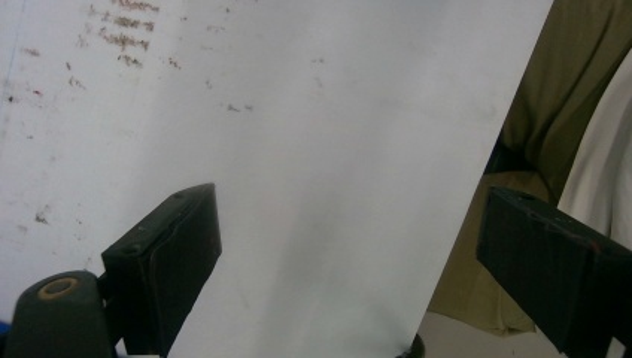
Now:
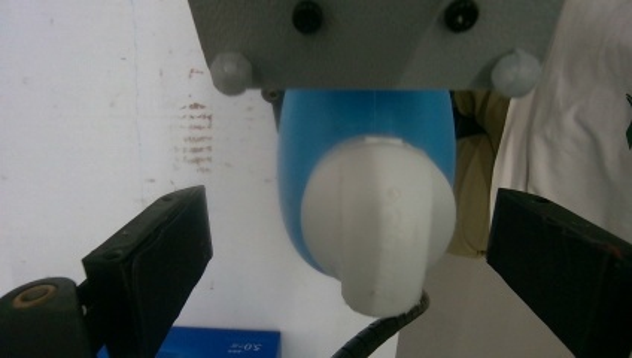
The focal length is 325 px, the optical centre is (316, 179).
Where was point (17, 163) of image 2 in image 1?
out of view
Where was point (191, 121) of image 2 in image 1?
out of view
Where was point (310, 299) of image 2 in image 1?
[245, 330]
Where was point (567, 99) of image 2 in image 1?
out of view
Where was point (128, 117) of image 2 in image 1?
out of view
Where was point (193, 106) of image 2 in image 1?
out of view
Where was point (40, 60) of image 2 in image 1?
out of view
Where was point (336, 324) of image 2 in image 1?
out of view
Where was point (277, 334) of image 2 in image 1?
out of view
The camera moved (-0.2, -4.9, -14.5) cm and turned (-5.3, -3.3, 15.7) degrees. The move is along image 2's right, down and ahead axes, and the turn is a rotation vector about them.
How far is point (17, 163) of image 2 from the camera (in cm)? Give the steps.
Match in image 1: out of view, so can't triangulate
Estimated depth: about 34.3 cm
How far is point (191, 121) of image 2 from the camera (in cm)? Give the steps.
Match in image 1: out of view, so can't triangulate
Estimated depth: about 33.3 cm
